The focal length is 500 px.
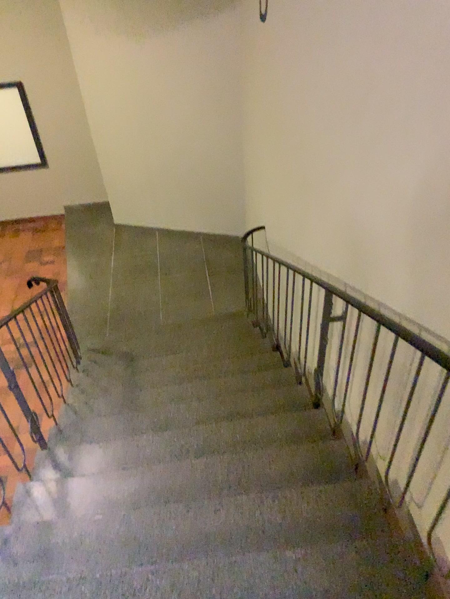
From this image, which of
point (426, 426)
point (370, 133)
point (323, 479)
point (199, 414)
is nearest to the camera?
point (426, 426)

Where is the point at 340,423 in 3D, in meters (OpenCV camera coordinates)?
(0.66, 0.75, 2.85)

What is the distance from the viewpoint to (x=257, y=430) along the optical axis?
2.74 m

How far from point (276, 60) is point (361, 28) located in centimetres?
161

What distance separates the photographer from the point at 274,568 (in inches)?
68.1

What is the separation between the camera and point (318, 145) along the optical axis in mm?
2701

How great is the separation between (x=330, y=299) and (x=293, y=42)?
1.52 metres

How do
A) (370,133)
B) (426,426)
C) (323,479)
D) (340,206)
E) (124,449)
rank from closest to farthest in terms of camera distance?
(426,426) < (370,133) < (323,479) < (340,206) < (124,449)

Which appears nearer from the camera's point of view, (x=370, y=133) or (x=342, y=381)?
(x=370, y=133)

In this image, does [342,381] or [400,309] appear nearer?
[400,309]

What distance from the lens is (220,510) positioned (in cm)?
208

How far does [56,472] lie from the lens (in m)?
2.49

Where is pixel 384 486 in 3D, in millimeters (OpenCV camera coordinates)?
(694, 839, 2154)

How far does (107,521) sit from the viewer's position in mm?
2111

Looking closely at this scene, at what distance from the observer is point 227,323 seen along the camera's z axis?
4770 millimetres

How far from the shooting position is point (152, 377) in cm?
371

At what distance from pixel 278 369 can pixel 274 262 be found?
0.80 meters

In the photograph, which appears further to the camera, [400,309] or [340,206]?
[340,206]

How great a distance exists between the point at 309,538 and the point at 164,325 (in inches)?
127

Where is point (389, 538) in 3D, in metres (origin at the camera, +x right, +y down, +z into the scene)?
(0.61, 0.90, 1.83)

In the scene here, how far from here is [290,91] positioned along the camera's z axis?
123 inches

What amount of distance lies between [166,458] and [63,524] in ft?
1.96

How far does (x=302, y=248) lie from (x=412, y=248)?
5.50 ft
